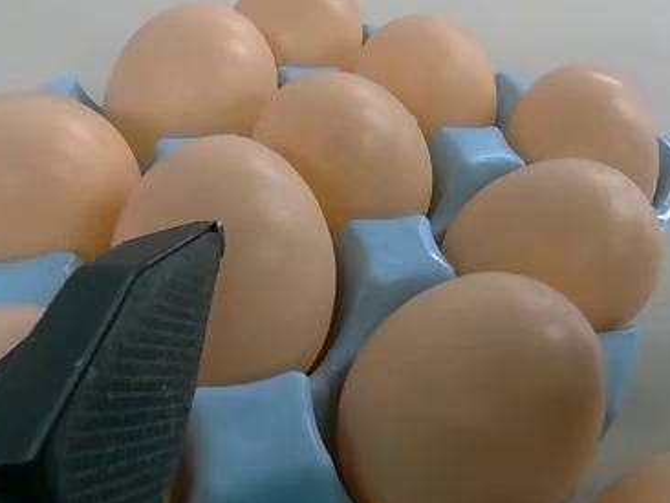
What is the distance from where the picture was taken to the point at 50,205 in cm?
13.4

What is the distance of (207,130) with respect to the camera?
6.42 inches

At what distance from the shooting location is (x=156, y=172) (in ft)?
0.430

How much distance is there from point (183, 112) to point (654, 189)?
11.4 centimetres

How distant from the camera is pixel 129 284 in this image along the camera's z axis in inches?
3.00

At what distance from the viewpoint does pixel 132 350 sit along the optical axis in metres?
0.075

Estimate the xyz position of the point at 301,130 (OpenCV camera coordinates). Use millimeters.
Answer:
(-7, -25, 148)

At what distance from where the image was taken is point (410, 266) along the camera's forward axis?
0.128 metres

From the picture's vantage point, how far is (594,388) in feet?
0.325

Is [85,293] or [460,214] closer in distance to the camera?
[85,293]

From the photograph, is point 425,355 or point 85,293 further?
point 425,355

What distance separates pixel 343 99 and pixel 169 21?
52 mm

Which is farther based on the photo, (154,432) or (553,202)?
(553,202)

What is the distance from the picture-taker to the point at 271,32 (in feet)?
0.632

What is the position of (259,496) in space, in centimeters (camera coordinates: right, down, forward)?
(-1.0, 3.2, 9.7)

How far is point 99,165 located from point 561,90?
112 mm

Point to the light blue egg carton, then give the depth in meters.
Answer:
(390,260), 0.129 meters

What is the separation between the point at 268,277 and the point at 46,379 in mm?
55
